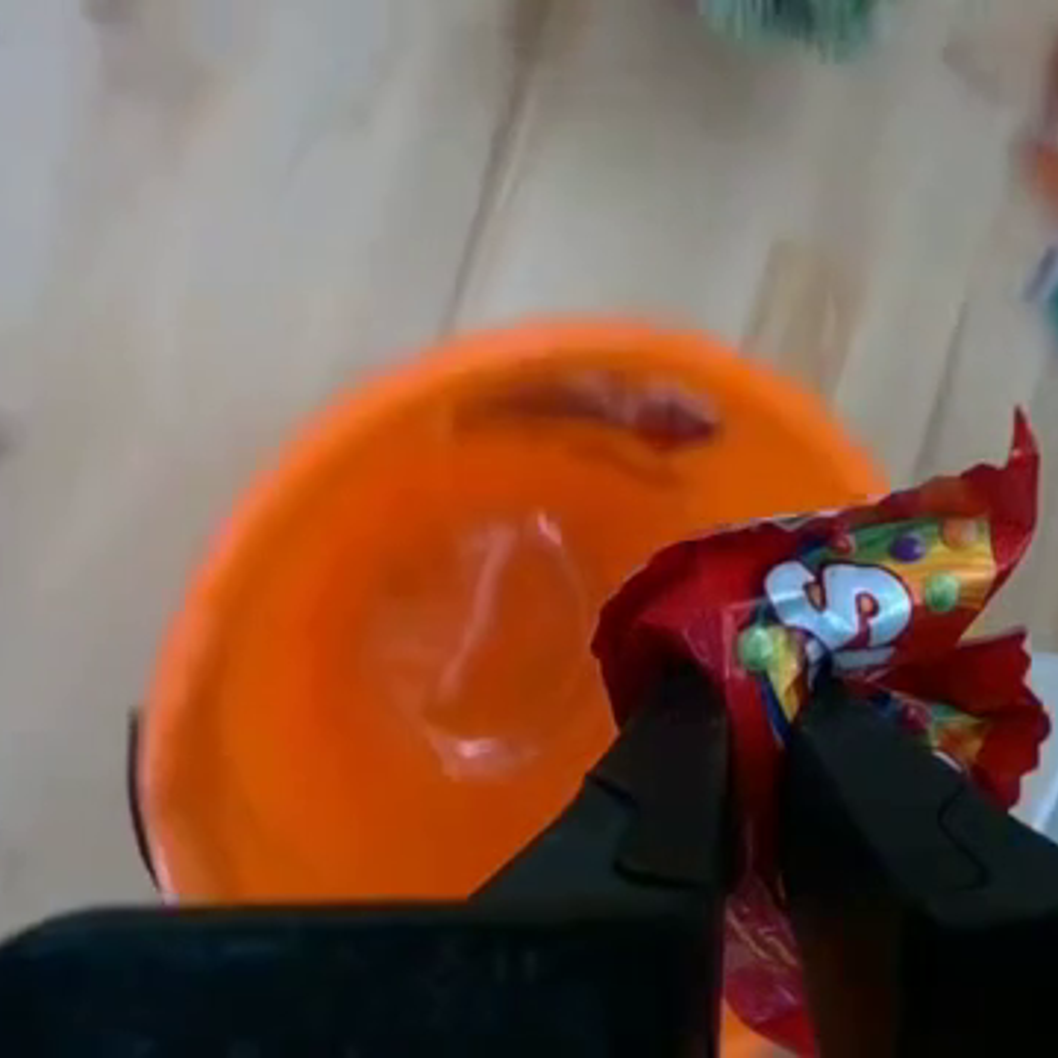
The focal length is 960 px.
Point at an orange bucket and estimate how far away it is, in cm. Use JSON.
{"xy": [377, 721], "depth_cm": 29.5}
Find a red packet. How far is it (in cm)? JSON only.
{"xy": [841, 592], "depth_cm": 10.0}
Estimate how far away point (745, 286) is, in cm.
34.1
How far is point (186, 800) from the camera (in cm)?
16.4
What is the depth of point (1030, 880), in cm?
6.1
